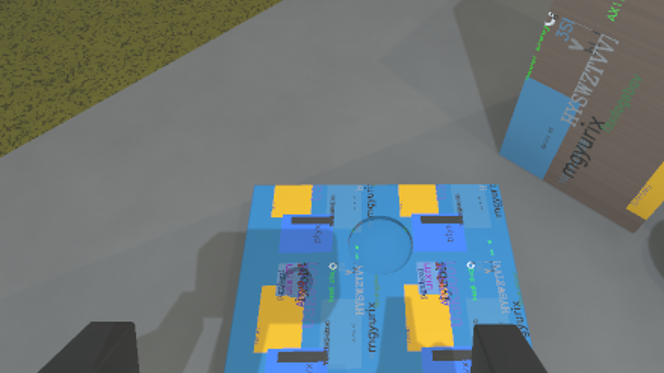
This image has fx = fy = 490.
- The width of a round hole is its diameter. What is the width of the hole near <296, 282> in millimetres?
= 14
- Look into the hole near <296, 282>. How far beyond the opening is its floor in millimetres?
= 4
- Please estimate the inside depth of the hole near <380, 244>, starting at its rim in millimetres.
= 3
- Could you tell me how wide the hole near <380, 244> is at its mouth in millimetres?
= 29
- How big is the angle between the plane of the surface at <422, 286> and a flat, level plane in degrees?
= 0
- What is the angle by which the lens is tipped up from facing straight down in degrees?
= 34
